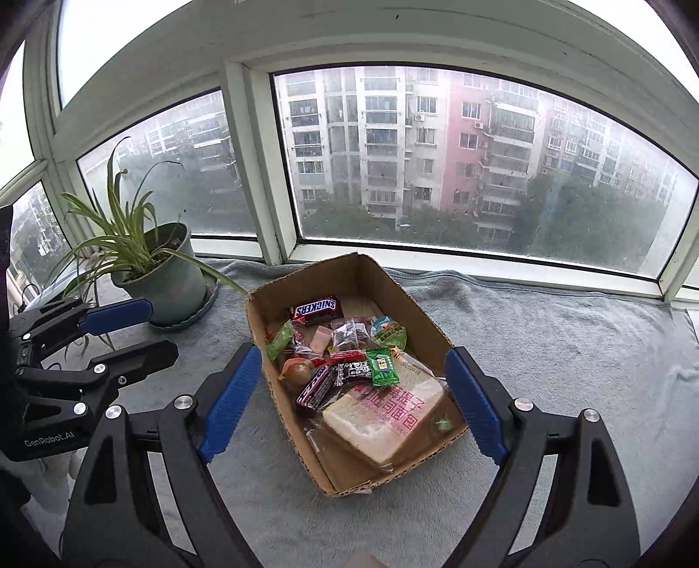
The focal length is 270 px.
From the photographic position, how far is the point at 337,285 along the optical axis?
0.38 m

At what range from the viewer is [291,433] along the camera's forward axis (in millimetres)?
195

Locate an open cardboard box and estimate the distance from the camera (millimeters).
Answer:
(262, 302), 338 millimeters

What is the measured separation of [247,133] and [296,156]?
8.6 centimetres

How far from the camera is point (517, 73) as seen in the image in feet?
0.65

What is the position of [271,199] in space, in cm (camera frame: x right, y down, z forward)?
(-11.7, -11.3, 37.3)

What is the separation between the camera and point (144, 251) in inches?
12.29

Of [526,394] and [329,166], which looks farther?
[329,166]

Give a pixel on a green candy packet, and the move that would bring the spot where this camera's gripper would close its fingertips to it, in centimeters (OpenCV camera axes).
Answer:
(381, 366), offset (2.9, 5.1, 12.3)

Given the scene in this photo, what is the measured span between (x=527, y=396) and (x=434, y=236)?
10.85 inches

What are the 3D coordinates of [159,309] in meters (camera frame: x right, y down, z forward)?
(-0.285, 0.049, 0.325)

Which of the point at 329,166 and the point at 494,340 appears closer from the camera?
the point at 494,340

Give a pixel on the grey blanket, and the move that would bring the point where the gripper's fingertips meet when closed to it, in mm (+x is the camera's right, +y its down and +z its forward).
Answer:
(568, 350), offset (311, 70, 153)

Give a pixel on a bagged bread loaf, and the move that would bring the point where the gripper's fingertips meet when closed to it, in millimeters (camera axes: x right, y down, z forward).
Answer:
(385, 413), offset (30, 87, 90)

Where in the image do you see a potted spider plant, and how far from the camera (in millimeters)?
[160, 271], 292 millimeters

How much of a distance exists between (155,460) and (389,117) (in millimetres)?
526

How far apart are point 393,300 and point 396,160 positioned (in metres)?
0.19

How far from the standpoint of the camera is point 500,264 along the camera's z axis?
15.62 inches

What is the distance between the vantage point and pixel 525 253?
1.272 feet

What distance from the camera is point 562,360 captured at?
274mm

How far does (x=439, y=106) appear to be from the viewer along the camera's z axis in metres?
0.28

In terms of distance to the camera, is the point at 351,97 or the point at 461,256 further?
the point at 461,256
